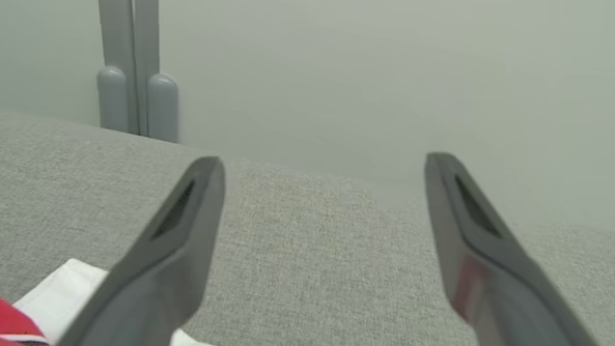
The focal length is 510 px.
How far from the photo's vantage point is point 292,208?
337 millimetres

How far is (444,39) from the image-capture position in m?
0.60

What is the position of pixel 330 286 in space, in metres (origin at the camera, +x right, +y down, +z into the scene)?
(0.013, 0.062, 0.288)

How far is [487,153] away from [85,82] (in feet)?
1.84

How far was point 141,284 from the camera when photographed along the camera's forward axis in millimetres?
79

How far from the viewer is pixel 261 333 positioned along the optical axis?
25.7 cm

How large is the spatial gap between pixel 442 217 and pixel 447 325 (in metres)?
0.21

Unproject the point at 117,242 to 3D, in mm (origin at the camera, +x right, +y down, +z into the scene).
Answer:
(-104, 38, 285)

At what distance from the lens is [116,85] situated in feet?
2.23

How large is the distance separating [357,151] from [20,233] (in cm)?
50.2

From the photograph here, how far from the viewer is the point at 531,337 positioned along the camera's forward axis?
2.78 inches

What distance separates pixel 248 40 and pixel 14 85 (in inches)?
13.61

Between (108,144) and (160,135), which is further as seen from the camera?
(160,135)

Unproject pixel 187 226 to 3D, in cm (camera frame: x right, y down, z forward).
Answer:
(-2.1, 0.9, 9.0)

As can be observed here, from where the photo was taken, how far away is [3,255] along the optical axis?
26.3 centimetres

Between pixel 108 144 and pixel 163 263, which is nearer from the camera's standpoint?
pixel 163 263

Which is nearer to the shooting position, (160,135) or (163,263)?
(163,263)

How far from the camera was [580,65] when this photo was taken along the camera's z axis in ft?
2.00

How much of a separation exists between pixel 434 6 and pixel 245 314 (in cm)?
44.8

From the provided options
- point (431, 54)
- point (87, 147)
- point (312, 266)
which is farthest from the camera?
point (431, 54)

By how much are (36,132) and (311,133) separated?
1.312ft

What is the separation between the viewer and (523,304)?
0.07m

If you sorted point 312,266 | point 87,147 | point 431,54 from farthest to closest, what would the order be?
point 431,54 > point 87,147 > point 312,266
